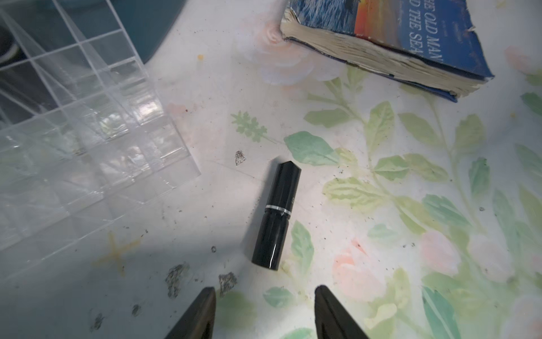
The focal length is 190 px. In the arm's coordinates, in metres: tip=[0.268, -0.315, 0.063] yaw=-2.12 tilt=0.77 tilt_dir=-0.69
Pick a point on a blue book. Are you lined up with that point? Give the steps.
Blue book: at (411, 40)
Spot straight below the gripper: (255, 273)
Offset right in the picture: about 0.145 m
Offset up in the picture: about 0.196 m
Picture right, in the arm's axes = (cos(yaw), sin(yaw)) = (cos(-2.12), sin(-2.12)) = (-0.522, -0.853)
Picture up, in the arm's axes = (-sin(yaw), cos(yaw)) = (0.853, -0.522)
Move = offset right * picture right + offset up * picture up = 0.145 * (-0.522, -0.853) + 0.196 * (0.853, -0.522) = (0.091, -0.226) m
New position = tip + move = (0.268, -0.315) + (0.091, -0.226) = (0.359, -0.541) m
Distance to move = sqrt(0.091^2 + (-0.226)^2) = 0.244 m
Lined up (within 0.02 m)? 0.244 >= 0.02, so no
